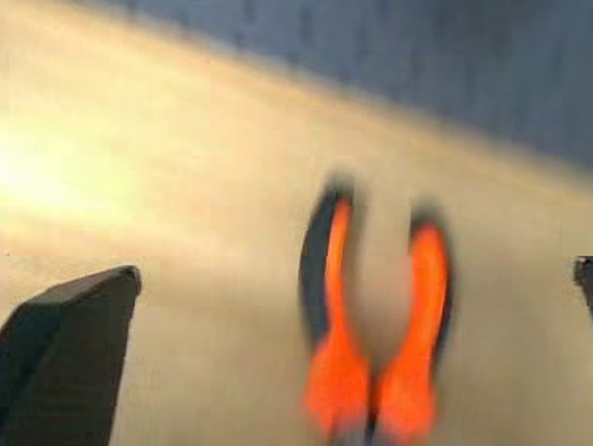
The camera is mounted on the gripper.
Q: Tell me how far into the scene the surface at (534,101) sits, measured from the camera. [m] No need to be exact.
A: About 0.27 meters from the camera.
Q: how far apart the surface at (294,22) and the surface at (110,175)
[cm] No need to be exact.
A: Around 10 centimeters, point to point.
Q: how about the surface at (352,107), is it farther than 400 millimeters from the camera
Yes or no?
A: no
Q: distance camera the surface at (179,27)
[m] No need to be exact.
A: About 0.27 meters.
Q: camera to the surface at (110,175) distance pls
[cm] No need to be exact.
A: About 23 centimeters.
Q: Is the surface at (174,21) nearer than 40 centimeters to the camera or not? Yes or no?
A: yes
